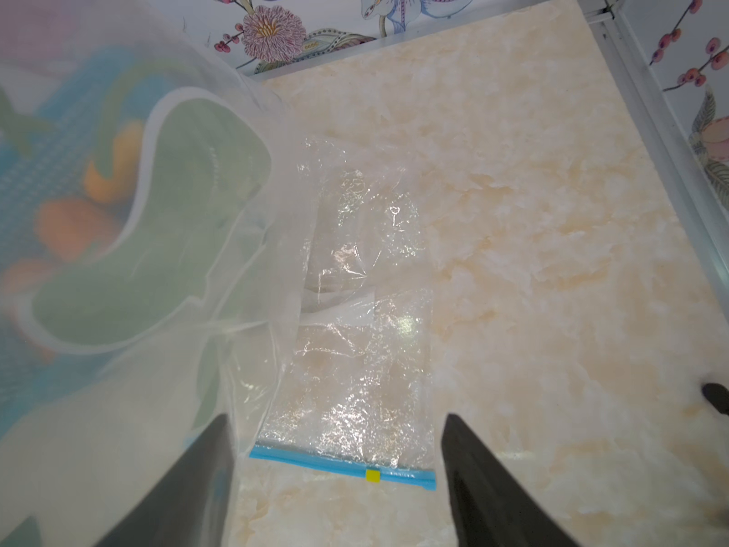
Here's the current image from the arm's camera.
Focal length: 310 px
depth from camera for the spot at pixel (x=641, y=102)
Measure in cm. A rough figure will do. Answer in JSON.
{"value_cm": 41}

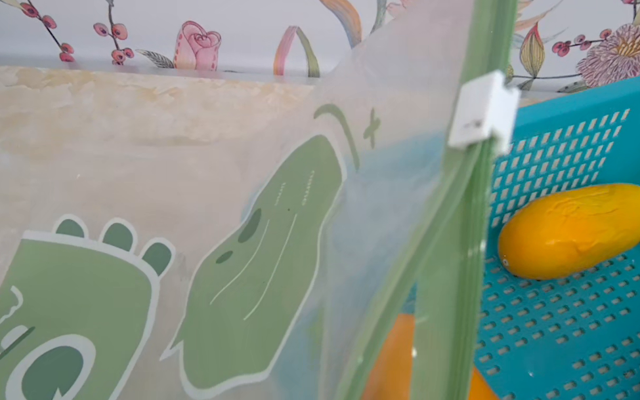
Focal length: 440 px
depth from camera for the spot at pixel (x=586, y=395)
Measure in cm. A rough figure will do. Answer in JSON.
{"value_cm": 29}

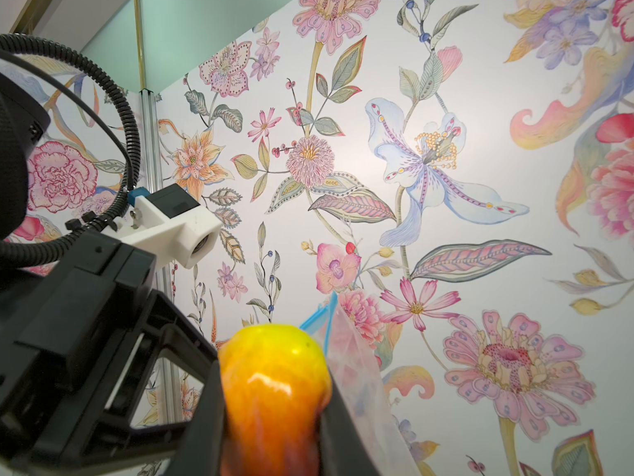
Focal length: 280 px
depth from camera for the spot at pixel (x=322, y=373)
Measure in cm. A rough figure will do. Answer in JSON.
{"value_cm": 7}

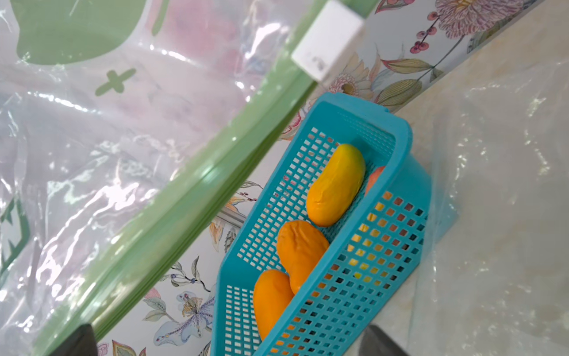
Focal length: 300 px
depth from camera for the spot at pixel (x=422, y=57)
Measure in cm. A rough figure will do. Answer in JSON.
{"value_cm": 44}

